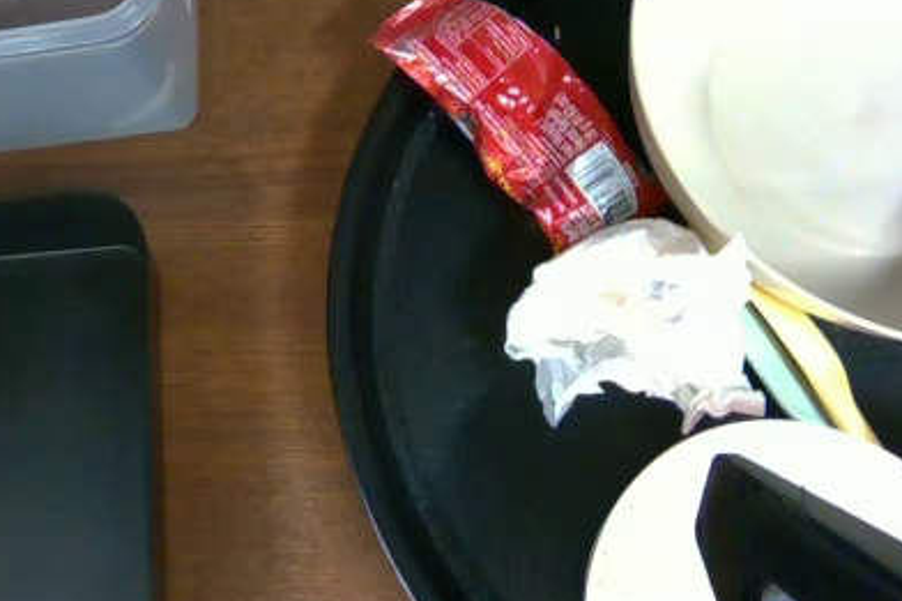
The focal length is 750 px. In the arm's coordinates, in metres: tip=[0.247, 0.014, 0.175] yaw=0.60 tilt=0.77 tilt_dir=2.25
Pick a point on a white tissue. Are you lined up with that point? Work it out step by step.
White tissue: at (624, 316)
Where the gripper would land if it went straight down: (375, 484)
Offset right in the image ~ 0.083 m
Offset up in the image ~ 0.054 m
Image right, in the arm's axes = (cos(yaw), sin(yaw)) = (cos(0.60), sin(0.60)) = (0.825, 0.565)
Image up, in the arm's axes = (-sin(yaw), cos(yaw)) = (-0.565, 0.825)
Move = offset right * image right + offset up * image up = 0.083 * (0.825, 0.565) + 0.054 * (-0.565, 0.825) = (0.038, 0.091) m
New position = tip + move = (0.247, 0.014) + (0.038, 0.091) = (0.285, 0.105) m
Length of the move = sqrt(0.038**2 + 0.091**2) = 0.099 m
Lined up (within 0.02 m)? 0.099 >= 0.02, so no
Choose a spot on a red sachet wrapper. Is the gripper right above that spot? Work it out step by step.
Red sachet wrapper: at (557, 160)
Where the gripper would land if it went straight down: (375, 484)
Offset right in the image ~ 0.066 m
Offset up in the image ~ 0.112 m
Image right, in the arm's axes = (cos(yaw), sin(yaw)) = (cos(0.60), sin(0.60)) = (0.825, 0.565)
Image up, in the arm's axes = (-sin(yaw), cos(yaw)) = (-0.565, 0.825)
Move = offset right * image right + offset up * image up = 0.066 * (0.825, 0.565) + 0.112 * (-0.565, 0.825) = (-0.009, 0.130) m
New position = tip + move = (0.247, 0.014) + (-0.009, 0.130) = (0.238, 0.144) m
Length of the move = sqrt((-0.009)**2 + 0.130**2) = 0.130 m
Lined up (within 0.02 m)? 0.130 >= 0.02, so no
